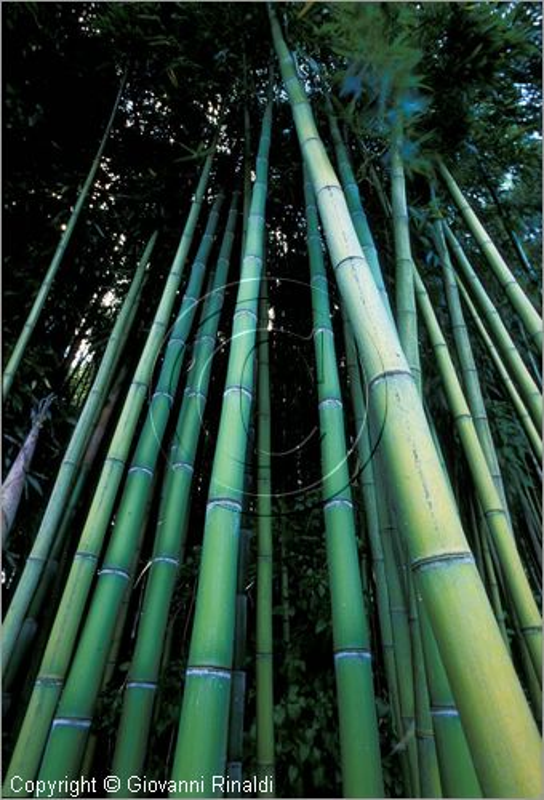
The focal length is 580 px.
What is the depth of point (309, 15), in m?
3.79
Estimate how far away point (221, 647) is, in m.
2.08
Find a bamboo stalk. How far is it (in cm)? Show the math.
Location: (170, 530)
Edges: (122, 794), (232, 199)
Size in the image = √((232 − 122)² + (794 − 199)²) = 605 px
Real size ≈ 300.0 cm
Depth = focal length × real size / size in the image = 580 × 300.0 / 605 = 287.6 cm
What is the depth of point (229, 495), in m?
2.40
